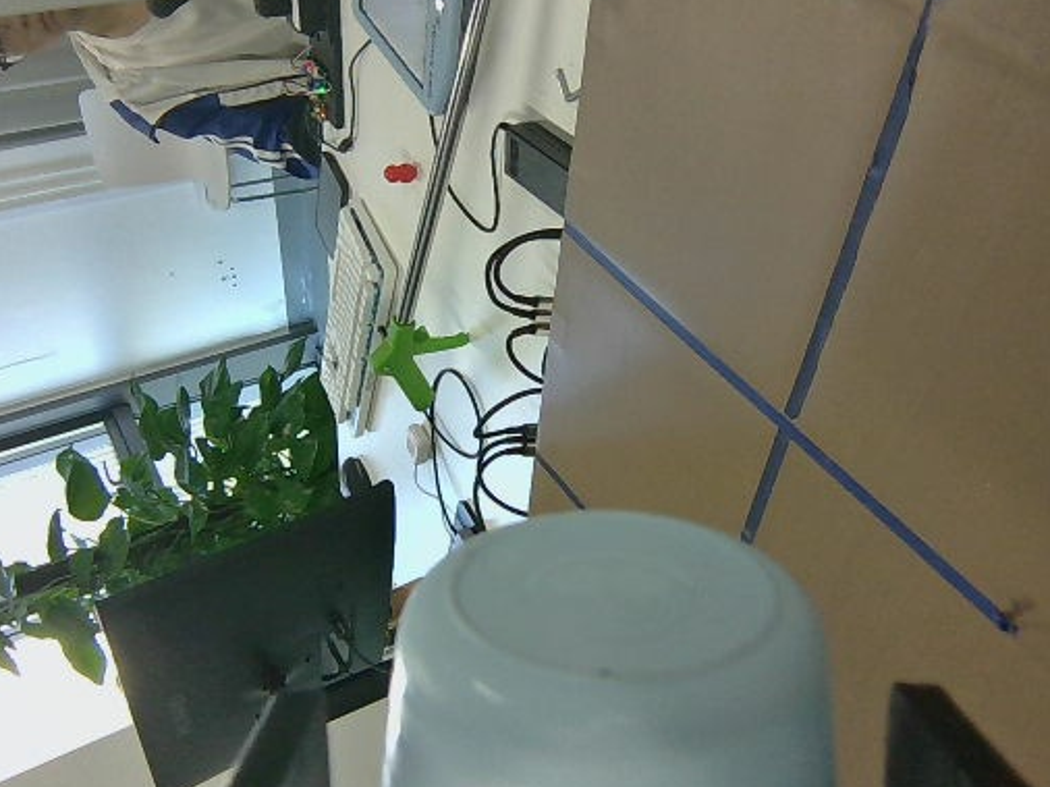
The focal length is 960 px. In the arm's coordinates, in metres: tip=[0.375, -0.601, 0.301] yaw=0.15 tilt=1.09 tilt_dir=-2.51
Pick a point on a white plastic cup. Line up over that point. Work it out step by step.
White plastic cup: at (611, 677)
Spot straight below the gripper: (601, 721)
Error right in the picture ≈ 0.019 m
Error up in the picture ≈ 0.036 m
Picture right, in the arm's axes = (cos(yaw), sin(yaw)) = (cos(0.15), sin(0.15)) = (0.989, 0.149)
Picture up, in the arm's axes = (-sin(yaw), cos(yaw)) = (-0.149, 0.989)
Move = error right · picture right + error up · picture up = 0.019 · (0.989, 0.149) + 0.036 · (-0.149, 0.989) = (0.013, 0.038) m
New position = tip + move = (0.375, -0.601) + (0.013, 0.038) = (0.388, -0.563) m
Length of the move = √(0.013² + 0.038²) = 0.040 m
Lined up before moving (within 0.02 m)? 0.040 ≥ 0.02, so no
